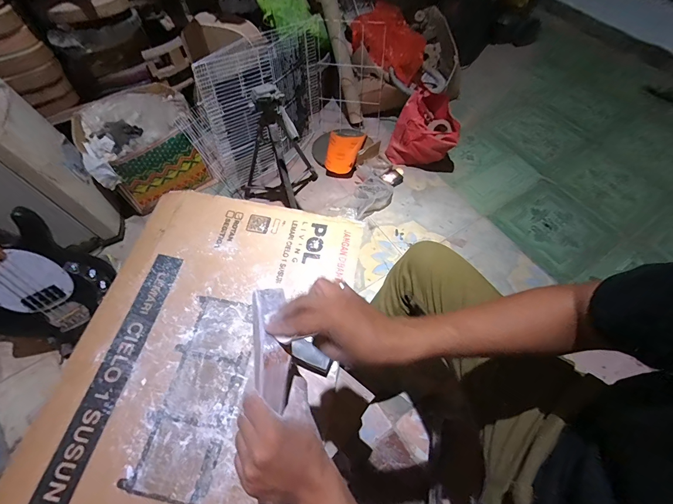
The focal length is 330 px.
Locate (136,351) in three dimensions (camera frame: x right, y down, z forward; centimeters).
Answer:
(-40.5, 20.1, 67.1)

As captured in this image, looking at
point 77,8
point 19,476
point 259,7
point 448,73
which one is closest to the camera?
point 19,476

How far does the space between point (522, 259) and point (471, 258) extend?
0.183 metres

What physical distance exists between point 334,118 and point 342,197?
465 mm

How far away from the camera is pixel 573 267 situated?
1.304 meters

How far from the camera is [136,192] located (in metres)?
1.261

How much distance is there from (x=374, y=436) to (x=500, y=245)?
0.843m

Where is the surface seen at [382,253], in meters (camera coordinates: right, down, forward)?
(0.177, 0.006, 1.278)

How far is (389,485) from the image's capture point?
0.918 metres

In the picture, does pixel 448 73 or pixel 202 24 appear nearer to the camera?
pixel 202 24

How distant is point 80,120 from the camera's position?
1.224 metres

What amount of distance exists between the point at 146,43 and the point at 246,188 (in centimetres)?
65.2

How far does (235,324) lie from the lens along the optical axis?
71.3 cm

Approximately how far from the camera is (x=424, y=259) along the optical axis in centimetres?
64.9

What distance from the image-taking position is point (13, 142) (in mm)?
889

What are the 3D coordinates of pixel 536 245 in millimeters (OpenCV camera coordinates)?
(790, -27, 1312)

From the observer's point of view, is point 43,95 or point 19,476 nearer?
point 19,476

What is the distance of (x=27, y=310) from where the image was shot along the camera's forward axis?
3.049 ft

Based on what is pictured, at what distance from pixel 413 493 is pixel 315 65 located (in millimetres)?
1570

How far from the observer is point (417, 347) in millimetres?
366

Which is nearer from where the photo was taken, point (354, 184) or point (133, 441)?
point (133, 441)

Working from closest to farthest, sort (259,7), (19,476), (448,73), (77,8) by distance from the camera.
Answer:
(19,476), (77,8), (259,7), (448,73)

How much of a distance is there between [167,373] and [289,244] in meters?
0.373
